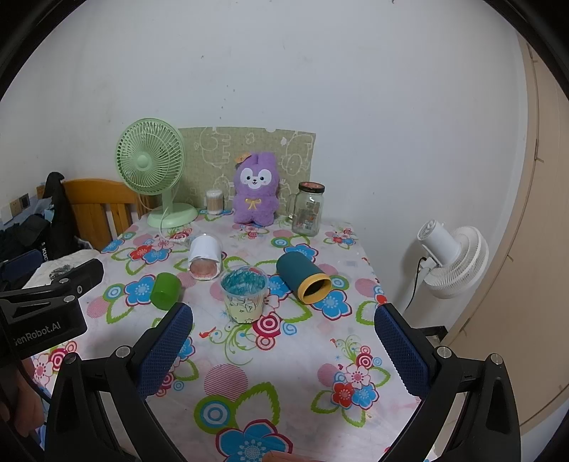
- depth to the point at (286, 359): 28.4 centimetres.
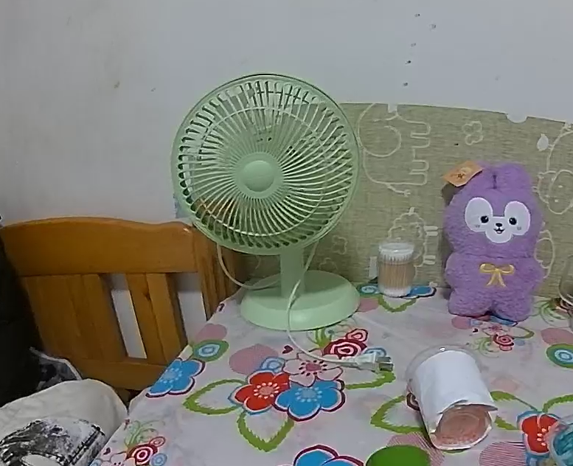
- depth to the point at (373, 203): 69.9 centimetres.
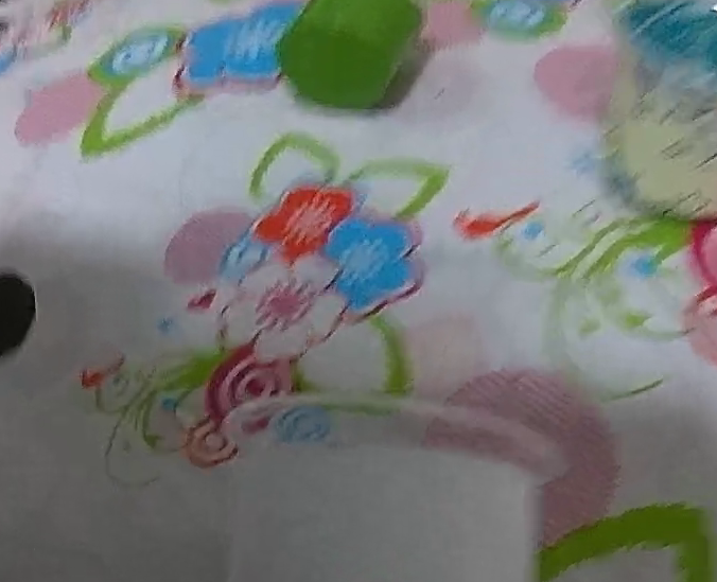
- depth to the point at (348, 307): 21.8 centimetres.
